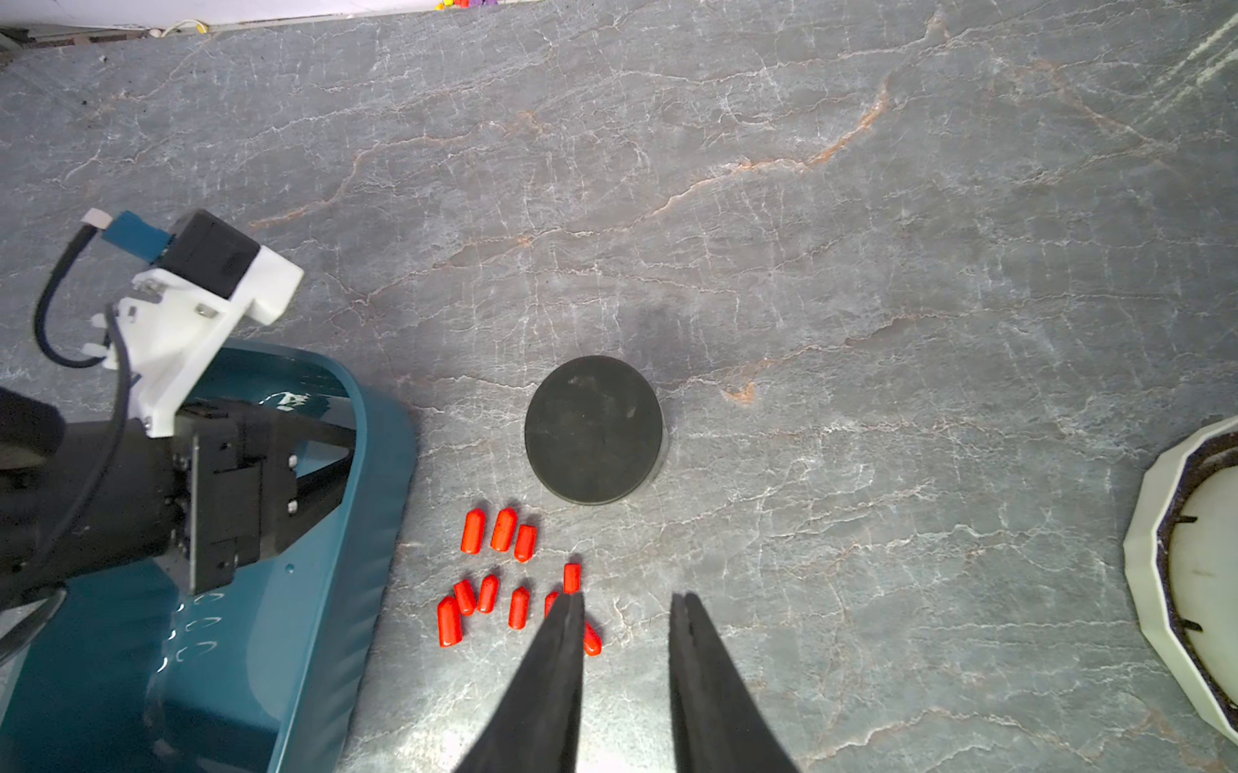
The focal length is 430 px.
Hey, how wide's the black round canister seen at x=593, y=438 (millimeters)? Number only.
69
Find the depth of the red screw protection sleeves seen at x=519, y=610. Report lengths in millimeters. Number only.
247
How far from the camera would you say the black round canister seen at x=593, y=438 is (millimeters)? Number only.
210
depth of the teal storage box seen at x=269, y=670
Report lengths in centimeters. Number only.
26.4
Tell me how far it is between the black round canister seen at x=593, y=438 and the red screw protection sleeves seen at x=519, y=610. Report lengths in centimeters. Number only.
11.2
